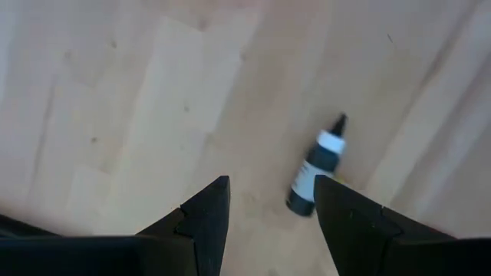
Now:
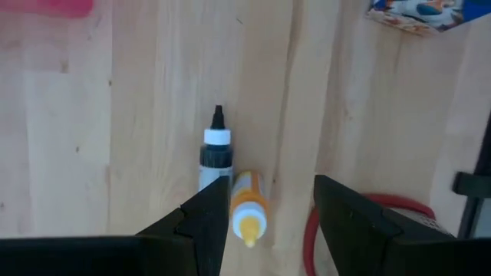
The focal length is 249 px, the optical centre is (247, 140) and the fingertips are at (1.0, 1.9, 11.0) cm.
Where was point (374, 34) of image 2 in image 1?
out of view
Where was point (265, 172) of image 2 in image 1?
[352, 182]
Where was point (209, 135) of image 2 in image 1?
[324, 138]
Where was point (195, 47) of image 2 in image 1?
[339, 52]
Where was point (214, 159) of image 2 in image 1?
[322, 161]
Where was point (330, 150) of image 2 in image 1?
[418, 178]
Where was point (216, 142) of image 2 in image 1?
[329, 146]
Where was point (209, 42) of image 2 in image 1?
[354, 52]
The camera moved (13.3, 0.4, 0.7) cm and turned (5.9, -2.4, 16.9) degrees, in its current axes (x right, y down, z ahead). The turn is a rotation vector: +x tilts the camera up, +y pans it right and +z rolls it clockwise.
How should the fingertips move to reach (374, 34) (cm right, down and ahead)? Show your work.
Match in image 1: out of view, so can't triangulate
Depth ≈ 25.5 cm
Right of the camera ≈ 13.1 cm
Down from the camera ≈ -11.0 cm
From the fingertips = (right, down, depth) − fingertips = (13.1, -11.0, 25.5) − (1.0, 1.9, 11.0) = (12.1, -12.9, 14.5) cm
Would the fingertips close on that exact spot? no
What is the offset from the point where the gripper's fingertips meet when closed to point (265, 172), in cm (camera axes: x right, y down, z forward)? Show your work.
Match in image 1: (352, 182)
Lens distortion: small
With the camera's turn undone = (352, 182) rotated by (-5.9, 2.4, -16.9) degrees = (378, 174)
Parallax in x = 378 − 265 = 113 px
Pixels from centre = 378 − 247 = 131 px
Depth = (focal length × move right − pixels from centre × move ahead) ÷ parallax = (249 × 13.3 − 131 × 0.7) ÷ 113 = (3311.7 − 91.7) ÷ 113 = 3220 ÷ 113 = 28.5 cm
Right of the camera = (x − centre x) × depth ÷ focal length = (265 − 247) × 28.5 ÷ 249 = 2.1 cm
Down from the camera = (y − centre y) × depth ÷ focal length = (172 − 140) × 28.5 ÷ 249 = 3.7 cm
From the fingertips = (right, down, depth) − fingertips = (2.1, 3.7, 28.5) − (1.0, 1.9, 11.0) = (1.1, 1.8, 17.5) cm
Would the fingertips close on that exact spot? no
